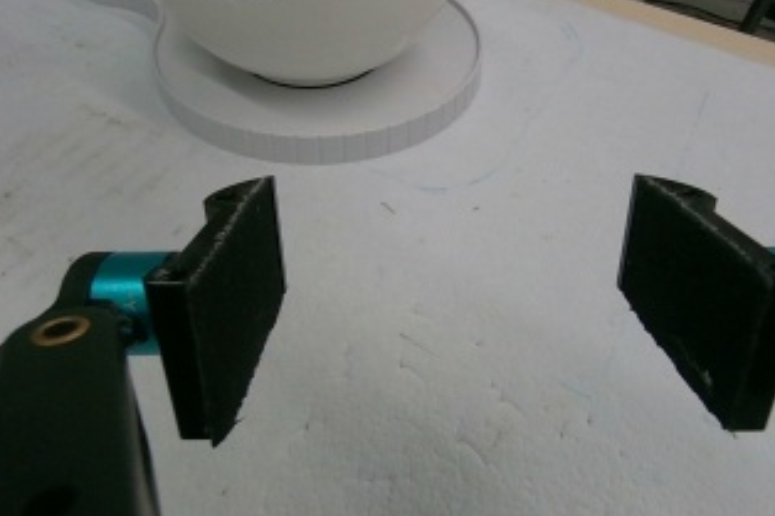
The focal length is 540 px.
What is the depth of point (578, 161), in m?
0.243
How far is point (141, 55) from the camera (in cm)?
28.1
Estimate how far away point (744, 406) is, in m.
0.081
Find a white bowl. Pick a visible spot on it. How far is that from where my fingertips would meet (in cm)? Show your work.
Where the fingertips would meet: at (451, 272), depth ≈ 11.2 cm
White bowl: at (309, 30), depth ≈ 20.0 cm
Forward = object depth − fingertip depth = 20.0 − 11.2 = 8.8 cm
Right of the fingertips ≈ -4.6 cm
Down from the fingertips ≈ -8.5 cm
Distance = √(forward² + right² + down²) = √(8.8² + (-4.6)² + (-8.5)²) = 13.1 cm
